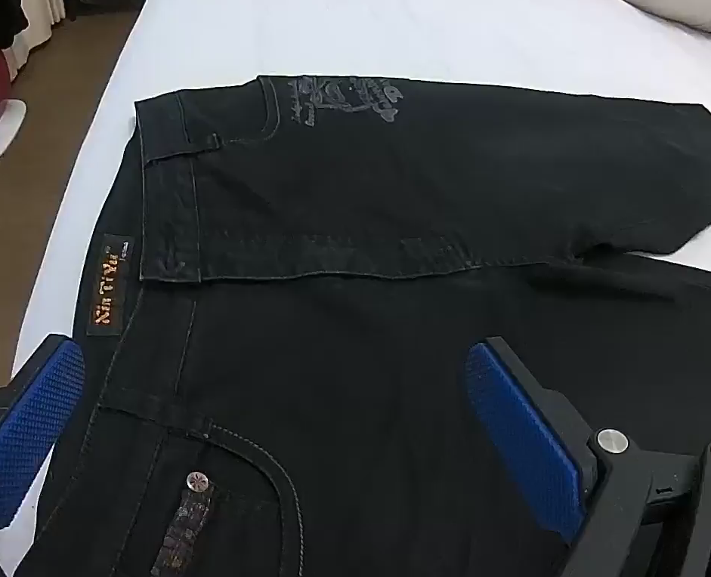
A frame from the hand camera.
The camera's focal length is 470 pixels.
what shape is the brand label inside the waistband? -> Rectangular
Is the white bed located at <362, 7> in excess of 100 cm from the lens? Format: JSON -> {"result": false}
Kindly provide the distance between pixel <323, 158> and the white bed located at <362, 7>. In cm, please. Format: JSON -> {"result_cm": 36.1}
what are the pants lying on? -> They're laid out on a white, sheet-covered surface that looks like a bed.
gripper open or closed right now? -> It's open, with the two jaws spread well apart.
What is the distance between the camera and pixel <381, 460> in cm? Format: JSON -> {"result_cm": 24.3}
